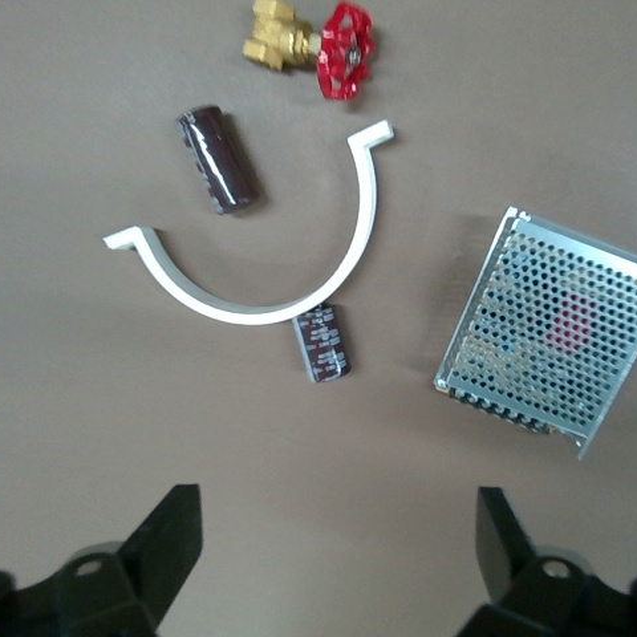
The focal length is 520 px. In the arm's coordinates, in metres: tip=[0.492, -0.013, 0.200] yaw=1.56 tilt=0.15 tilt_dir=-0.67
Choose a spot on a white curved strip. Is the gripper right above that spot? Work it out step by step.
White curved strip: at (137, 238)
Where the gripper would land: (381, 354)
Error right in the image ≈ -0.157 m
Error up in the image ≈ 0.084 m
Image right, in the arm's axes = (cos(yaw), sin(yaw)) = (cos(1.56), sin(1.56)) = (0.011, 1.000)
Image up, in the arm's axes = (-sin(yaw), cos(yaw)) = (-1.000, 0.011)
Move = error right · image right + error up · image up = -0.157 · (0.011, 1.000) + 0.084 · (-1.000, 0.011) = (-0.086, -0.156) m
Goal = tip + move = (0.492, -0.013) + (-0.086, -0.156) = (0.406, -0.169) m
Distance to move = √((-0.086)² + (-0.156)²) = 0.178 m
Lined up (within 0.02 m)? 0.178 ≥ 0.02, so no
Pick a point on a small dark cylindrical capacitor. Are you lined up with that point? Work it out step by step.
Small dark cylindrical capacitor: at (209, 132)
Where the gripper would land: (381, 354)
Error right in the image ≈ -0.102 m
Error up in the image ≈ 0.147 m
Image right, in the arm's axes = (cos(yaw), sin(yaw)) = (cos(1.56), sin(1.56)) = (0.011, 1.000)
Image up, in the arm's axes = (-sin(yaw), cos(yaw)) = (-1.000, 0.011)
Move = error right · image right + error up · image up = -0.102 · (0.011, 1.000) + 0.147 · (-1.000, 0.011) = (-0.148, -0.100) m
Goal = tip + move = (0.492, -0.013) + (-0.148, -0.100) = (0.344, -0.113) m
Distance to move = √((-0.148)² + (-0.100)²) = 0.179 m
Lined up (within 0.02 m)? 0.179 ≥ 0.02, so no
